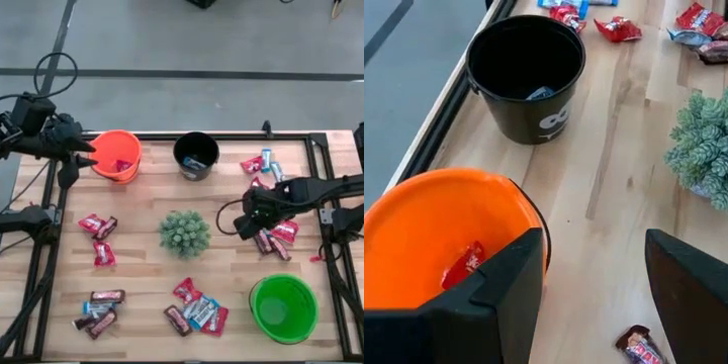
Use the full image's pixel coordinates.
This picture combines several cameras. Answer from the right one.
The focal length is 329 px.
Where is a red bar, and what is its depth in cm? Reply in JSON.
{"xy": [462, 265], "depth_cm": 37.2}
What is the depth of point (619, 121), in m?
0.500
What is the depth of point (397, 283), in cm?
31.2
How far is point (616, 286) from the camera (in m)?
0.394
